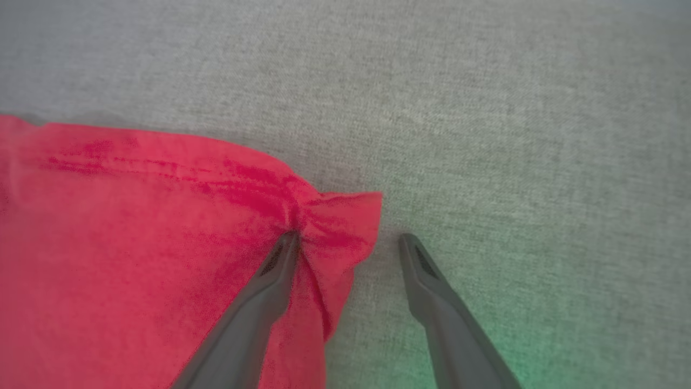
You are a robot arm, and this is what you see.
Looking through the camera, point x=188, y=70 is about 12.2 centimeters away.
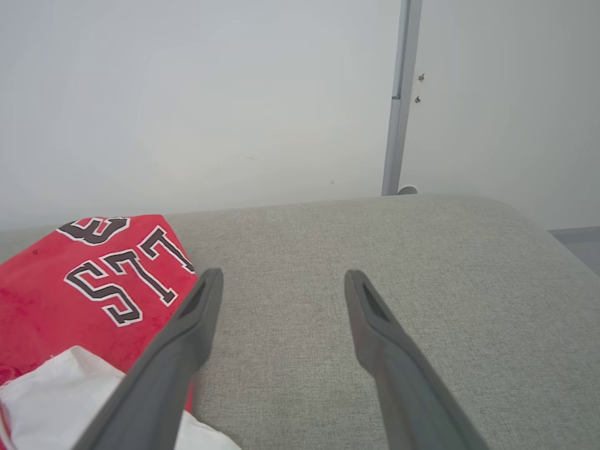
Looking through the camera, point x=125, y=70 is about 47.1 centimeters away.
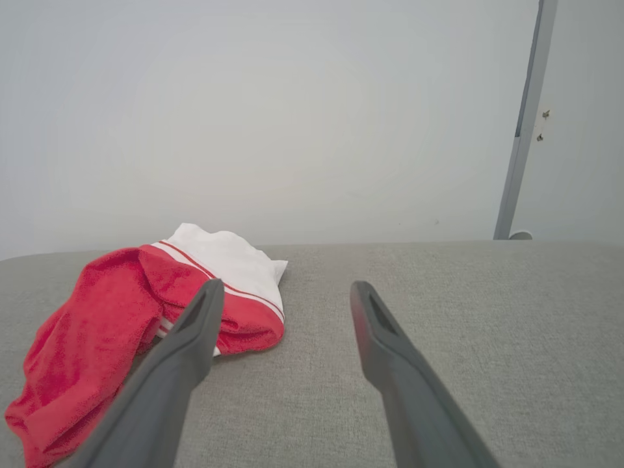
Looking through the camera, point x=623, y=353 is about 26.6 centimeters away.
